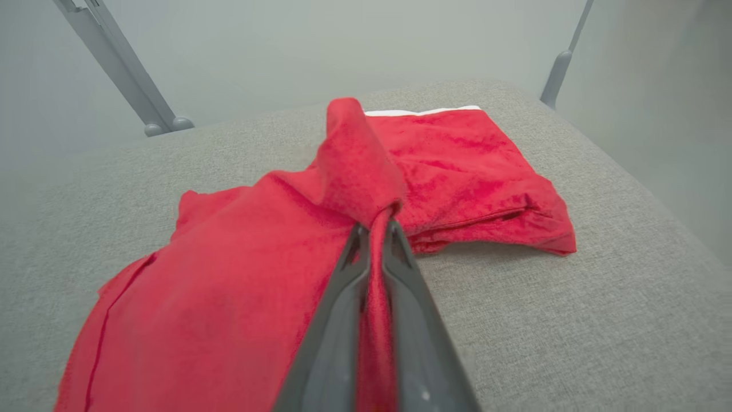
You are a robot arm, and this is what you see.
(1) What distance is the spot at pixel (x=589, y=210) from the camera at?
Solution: About 23.2 cm.
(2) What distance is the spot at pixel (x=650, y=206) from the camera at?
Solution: About 23.3 cm.
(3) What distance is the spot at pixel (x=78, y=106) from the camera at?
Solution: About 55.8 cm.
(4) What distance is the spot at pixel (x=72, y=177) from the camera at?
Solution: About 30.2 cm.
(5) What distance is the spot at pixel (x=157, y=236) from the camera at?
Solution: About 23.0 cm.
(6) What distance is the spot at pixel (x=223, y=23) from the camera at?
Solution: About 51.3 cm.
